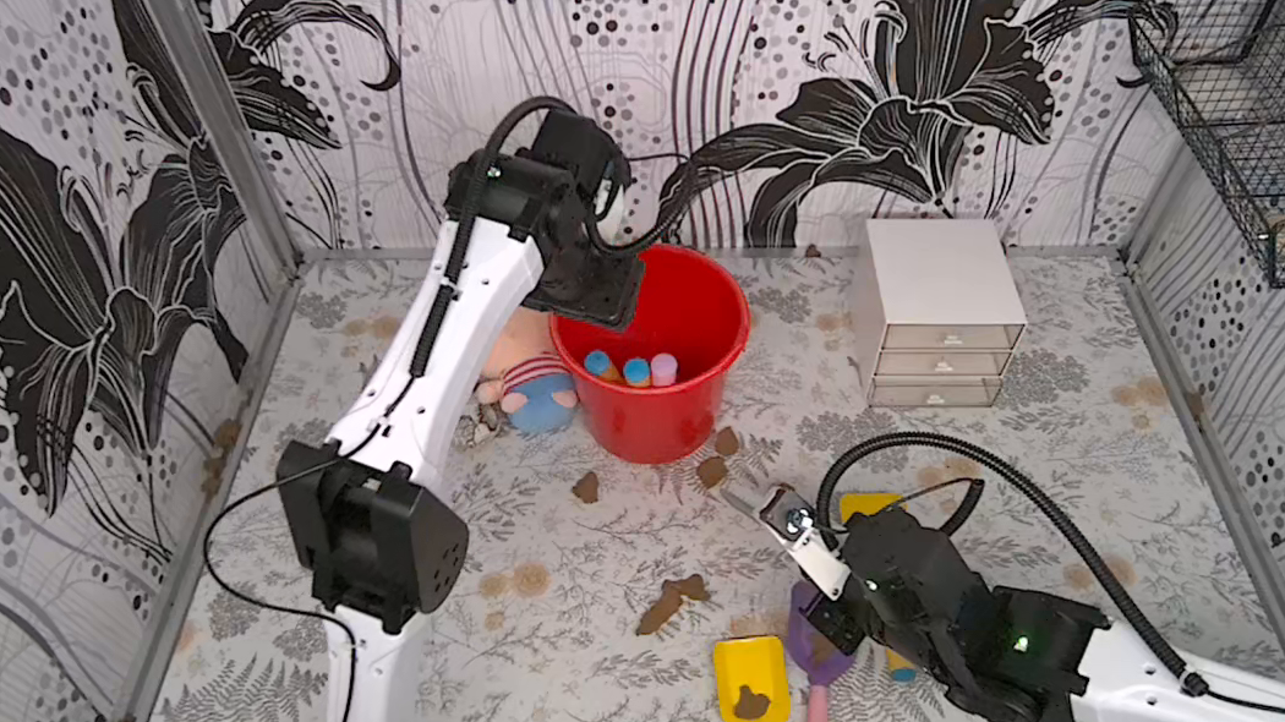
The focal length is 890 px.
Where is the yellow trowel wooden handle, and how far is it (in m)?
(753, 673), 0.863 m
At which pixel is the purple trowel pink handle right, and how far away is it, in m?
(816, 658), 0.874 m
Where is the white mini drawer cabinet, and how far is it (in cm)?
(940, 316), 97.2 cm
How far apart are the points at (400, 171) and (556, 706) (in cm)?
69.4
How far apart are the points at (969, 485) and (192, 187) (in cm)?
91.2
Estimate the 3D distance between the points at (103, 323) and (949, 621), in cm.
81.6
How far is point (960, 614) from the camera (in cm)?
59.3
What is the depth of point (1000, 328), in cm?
101.8
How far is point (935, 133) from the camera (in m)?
1.138
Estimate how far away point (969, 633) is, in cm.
58.5
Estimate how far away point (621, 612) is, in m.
0.913
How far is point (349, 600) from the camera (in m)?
0.596
